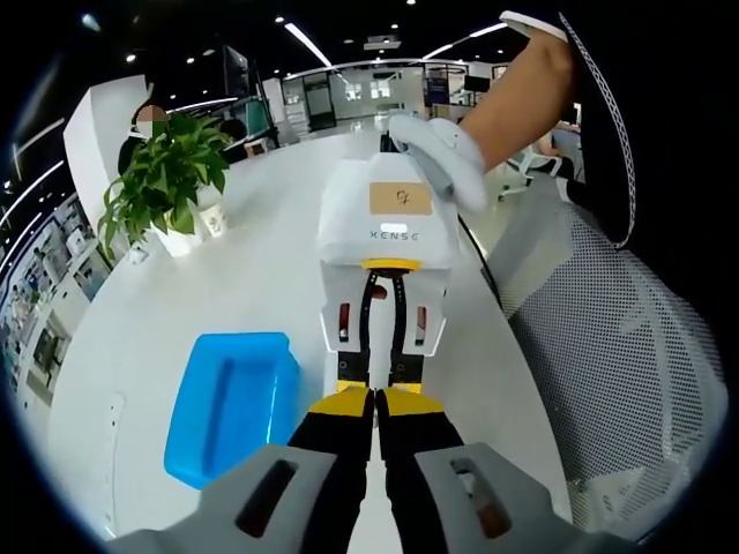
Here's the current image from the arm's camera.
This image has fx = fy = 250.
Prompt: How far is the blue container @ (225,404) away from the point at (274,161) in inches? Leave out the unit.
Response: 47.2

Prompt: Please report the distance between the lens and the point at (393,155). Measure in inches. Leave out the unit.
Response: 3.9

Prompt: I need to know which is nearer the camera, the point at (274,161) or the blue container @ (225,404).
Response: blue container @ (225,404)

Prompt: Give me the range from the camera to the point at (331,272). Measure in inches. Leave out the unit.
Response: 6.2

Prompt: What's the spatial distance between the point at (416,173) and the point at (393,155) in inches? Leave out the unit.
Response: 0.6

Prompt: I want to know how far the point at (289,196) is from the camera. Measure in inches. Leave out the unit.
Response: 24.5

